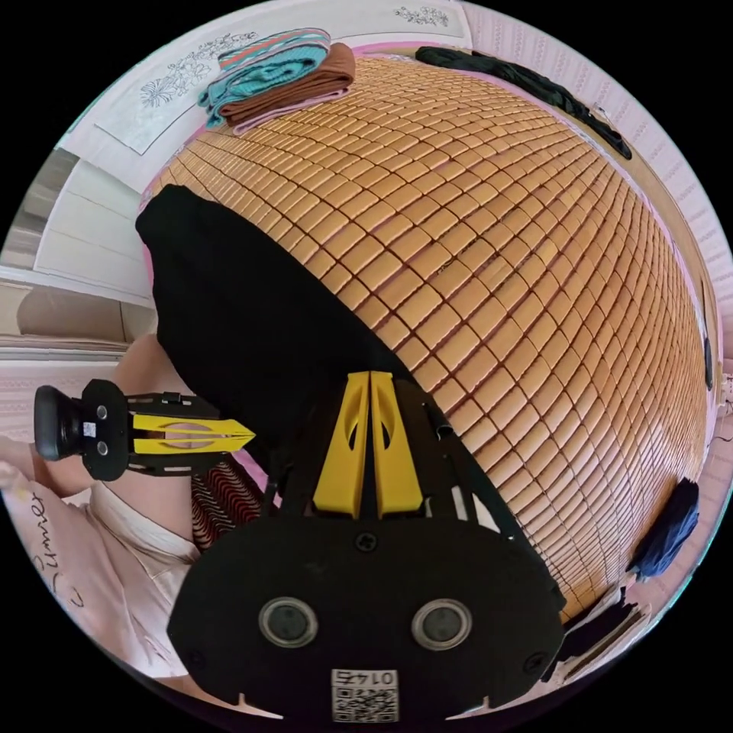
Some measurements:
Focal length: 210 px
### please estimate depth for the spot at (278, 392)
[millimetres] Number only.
127

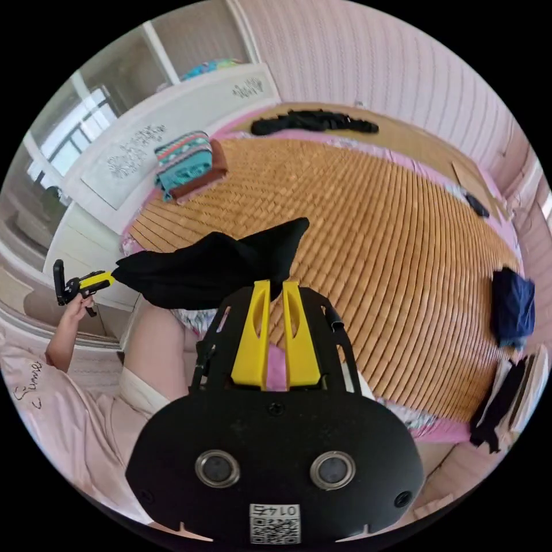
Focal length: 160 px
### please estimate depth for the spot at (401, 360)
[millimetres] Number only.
252

